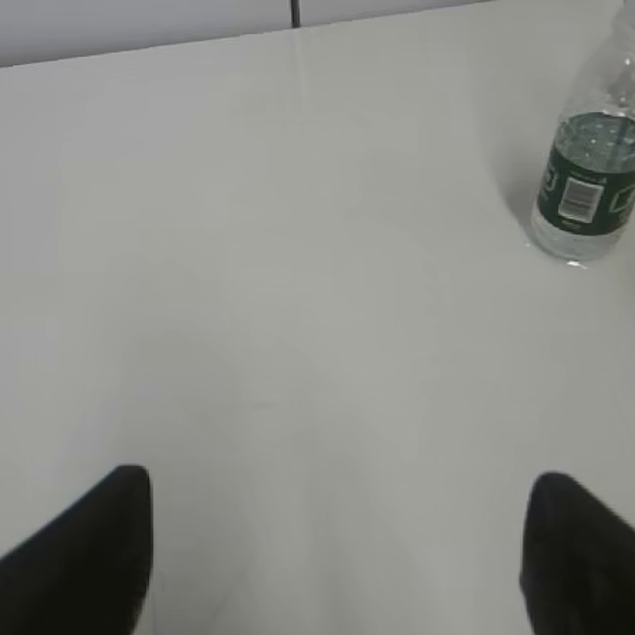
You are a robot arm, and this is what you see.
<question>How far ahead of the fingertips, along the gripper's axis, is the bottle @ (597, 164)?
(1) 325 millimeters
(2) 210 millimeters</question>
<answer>1</answer>
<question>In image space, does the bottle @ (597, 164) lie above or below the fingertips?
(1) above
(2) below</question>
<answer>1</answer>
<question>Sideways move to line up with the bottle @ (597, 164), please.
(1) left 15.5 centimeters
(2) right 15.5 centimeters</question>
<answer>2</answer>
